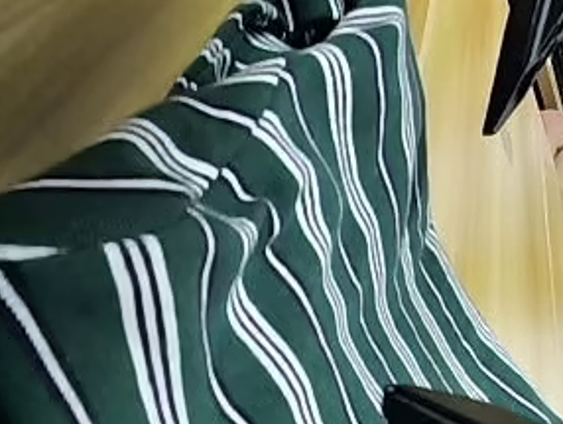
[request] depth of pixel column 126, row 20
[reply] 15.3cm
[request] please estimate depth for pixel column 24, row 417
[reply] 8.6cm
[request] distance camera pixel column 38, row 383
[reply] 8.9cm
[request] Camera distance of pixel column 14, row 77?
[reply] 11.4cm
